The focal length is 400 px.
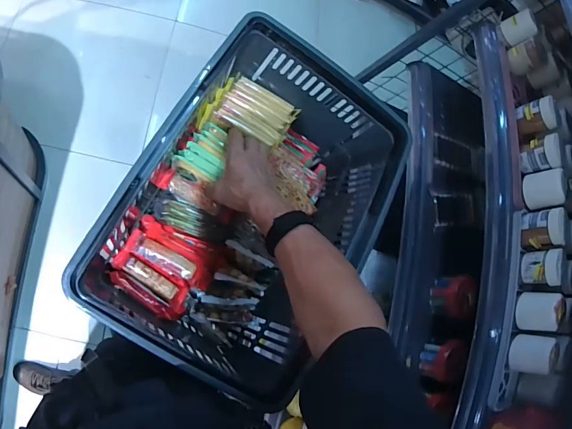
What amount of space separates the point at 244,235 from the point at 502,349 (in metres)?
0.445

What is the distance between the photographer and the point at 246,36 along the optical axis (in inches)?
21.79

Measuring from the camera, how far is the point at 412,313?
66.6 cm

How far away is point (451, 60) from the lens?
0.783 meters

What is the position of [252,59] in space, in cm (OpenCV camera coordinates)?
(-4.6, -25.2, 62.3)

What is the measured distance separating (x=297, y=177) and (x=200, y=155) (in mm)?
200

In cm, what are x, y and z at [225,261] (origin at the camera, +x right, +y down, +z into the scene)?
(-9.5, 7.4, 63.4)

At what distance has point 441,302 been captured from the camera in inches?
26.19

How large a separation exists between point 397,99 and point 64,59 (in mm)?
1081

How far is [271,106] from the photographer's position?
0.656m

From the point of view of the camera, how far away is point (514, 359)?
0.470 meters

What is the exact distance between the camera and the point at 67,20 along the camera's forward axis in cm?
118.9

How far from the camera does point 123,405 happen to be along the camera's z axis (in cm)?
34.4

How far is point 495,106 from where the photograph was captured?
0.566 m

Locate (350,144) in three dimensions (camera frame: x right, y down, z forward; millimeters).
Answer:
(122, -126, 729)
